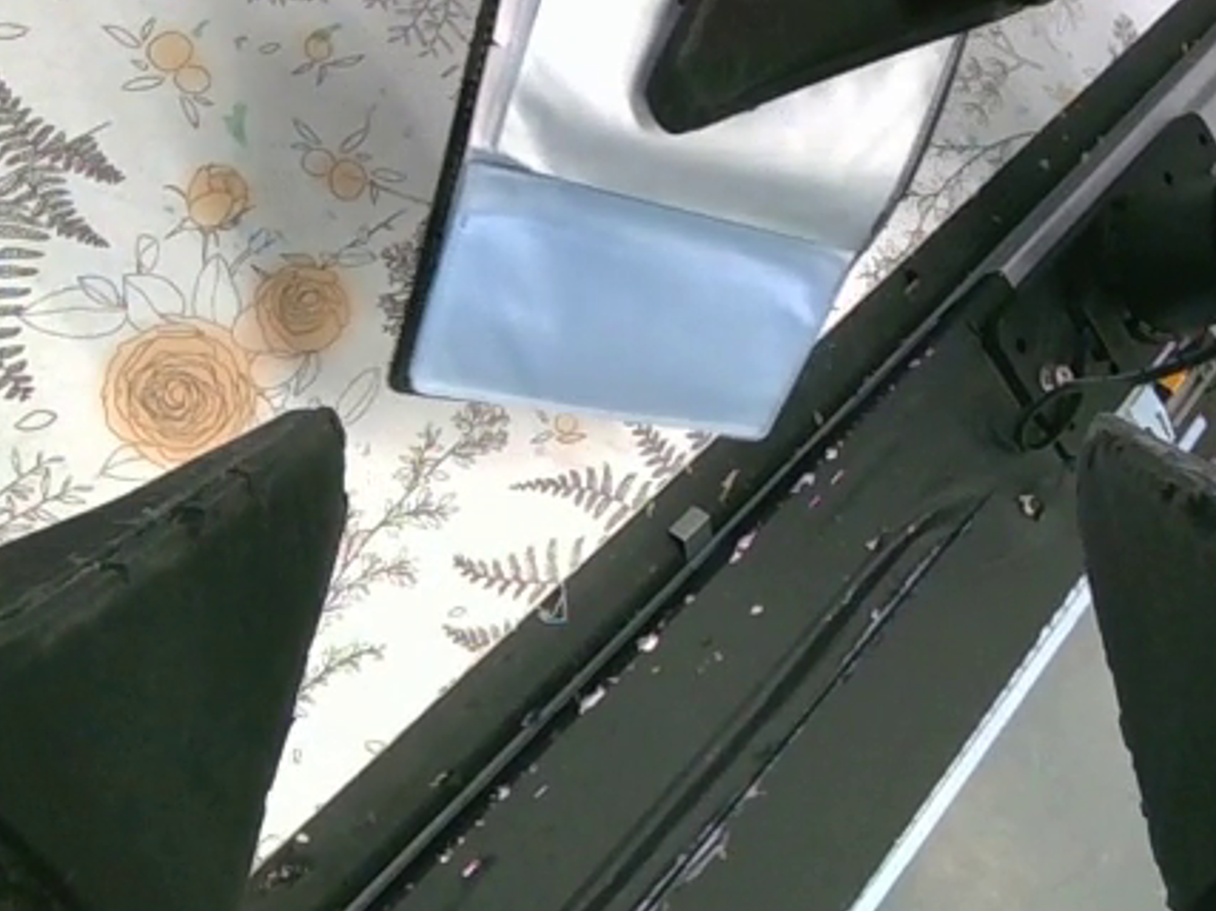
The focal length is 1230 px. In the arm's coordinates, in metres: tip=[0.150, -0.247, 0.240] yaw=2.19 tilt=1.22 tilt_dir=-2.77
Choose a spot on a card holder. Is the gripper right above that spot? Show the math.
Card holder: pixel (630, 314)
Where the gripper would land: (247, 544)
Gap right in the picture ≈ 0.057 m
Gap up in the picture ≈ 0.049 m
Picture right, in the arm's axes = (cos(yaw), sin(yaw)) = (cos(2.19), sin(2.19)) = (-0.580, 0.814)
Picture up, in the arm's axes = (-sin(yaw), cos(yaw)) = (-0.814, -0.580)
Move = gap right · picture right + gap up · picture up = 0.057 · (-0.580, 0.814) + 0.049 · (-0.814, -0.580) = (-0.073, 0.018) m
Target = tip + move = (0.150, -0.247) + (-0.073, 0.018) = (0.077, -0.229) m
Length of the move = √((-0.073)² + 0.018²) = 0.075 m
Lined up (within 0.02 m)? 0.075 ≥ 0.02, so no
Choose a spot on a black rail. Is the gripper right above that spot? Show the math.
Black rail: pixel (875, 530)
Where the gripper would land: (247, 544)
Gap right in the picture ≈ 0.223 m
Gap up in the picture ≈ 0.013 m
Picture right, in the arm's axes = (cos(yaw), sin(yaw)) = (cos(2.19), sin(2.19)) = (-0.580, 0.814)
Picture up, in the arm's axes = (-sin(yaw), cos(yaw)) = (-0.814, -0.580)
Move = gap right · picture right + gap up · picture up = 0.223 · (-0.580, 0.814) + 0.013 · (-0.814, -0.580) = (-0.140, 0.174) m
Target = tip + move = (0.150, -0.247) + (-0.140, 0.174) = (0.010, -0.073) m
Length of the move = √((-0.140)² + 0.174²) = 0.223 m
Lined up (within 0.02 m)? 0.223 ≥ 0.02, so no
